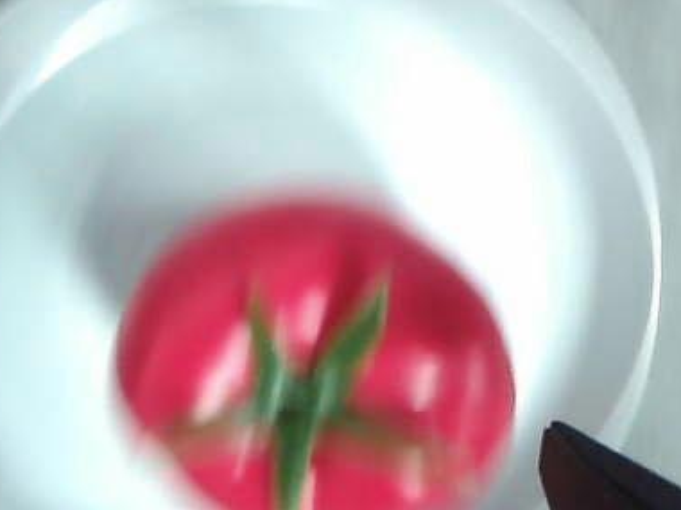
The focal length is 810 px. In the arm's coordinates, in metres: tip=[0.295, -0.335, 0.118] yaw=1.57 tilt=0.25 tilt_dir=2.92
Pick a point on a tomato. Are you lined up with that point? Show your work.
Tomato: pixel (316, 369)
Spot straight below the gripper: (241, 397)
Gap right in the picture: about 0.014 m
Gap up in the picture: about 0.005 m
Picture right, in the arm's axes = (cos(yaw), sin(yaw)) = (cos(1.57), sin(1.57)) = (0.001, 1.000)
Picture up, in the arm's axes = (-sin(yaw), cos(yaw)) = (-1.000, 0.001)
Move = gap right * picture right + gap up * picture up = 0.014 * (0.001, 1.000) + 0.005 * (-1.000, 0.001) = (-0.005, 0.014) m
New position = tip + move = (0.295, -0.335) + (-0.005, 0.014) = (0.290, -0.321) m
Distance to move = sqrt((-0.005)^2 + 0.014^2) = 0.015 m
Lined up (within 0.02 m)? 0.015 < 0.02, so yes
